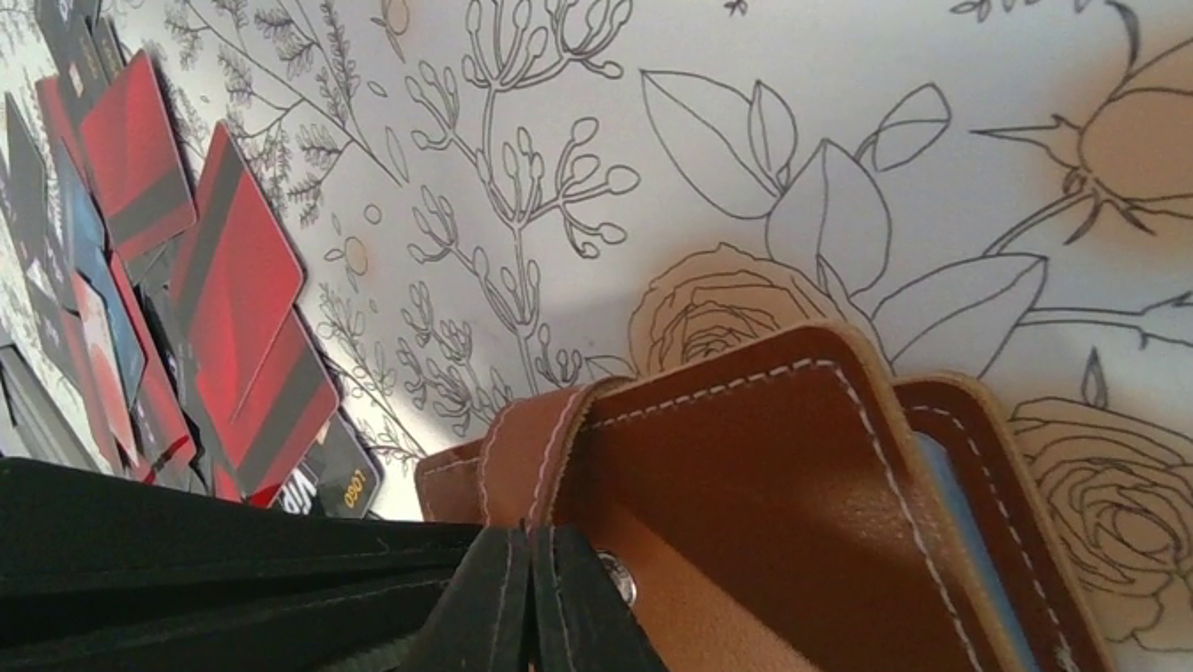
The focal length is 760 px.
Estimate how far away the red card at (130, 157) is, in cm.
25.2
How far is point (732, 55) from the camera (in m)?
0.09
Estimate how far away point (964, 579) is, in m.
0.07
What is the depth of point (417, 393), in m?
0.17
